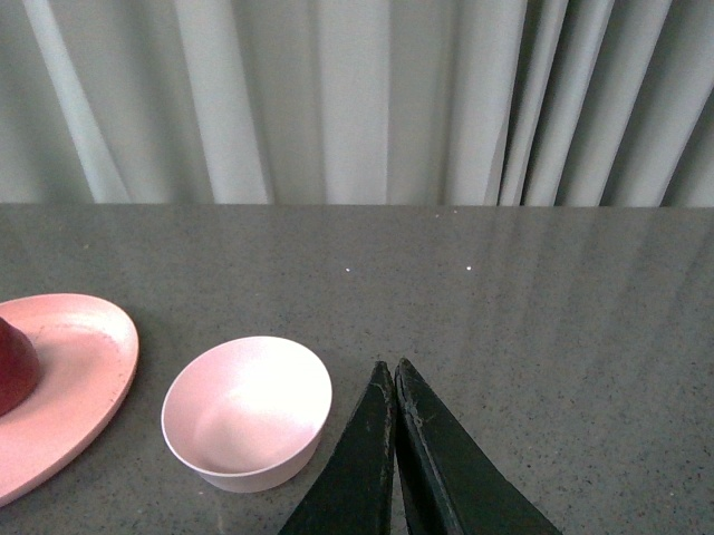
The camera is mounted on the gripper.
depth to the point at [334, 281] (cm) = 52
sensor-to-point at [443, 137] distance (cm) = 63
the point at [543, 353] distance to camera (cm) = 42
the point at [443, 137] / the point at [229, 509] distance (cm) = 52
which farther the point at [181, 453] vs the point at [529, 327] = point at [529, 327]
